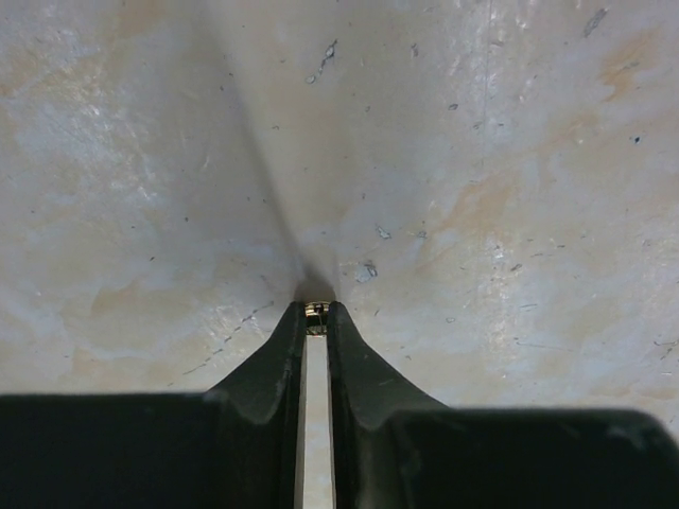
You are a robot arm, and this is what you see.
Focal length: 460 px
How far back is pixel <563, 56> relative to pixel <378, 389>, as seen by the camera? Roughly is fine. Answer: 3 cm
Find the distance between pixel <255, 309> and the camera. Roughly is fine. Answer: 15 cm
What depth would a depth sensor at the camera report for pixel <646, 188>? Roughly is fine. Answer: 14 cm
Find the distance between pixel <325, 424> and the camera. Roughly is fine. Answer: 19 cm
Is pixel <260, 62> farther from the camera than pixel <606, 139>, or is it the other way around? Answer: Pixel <606, 139>
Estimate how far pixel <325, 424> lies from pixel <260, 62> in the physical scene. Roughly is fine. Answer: 15 cm
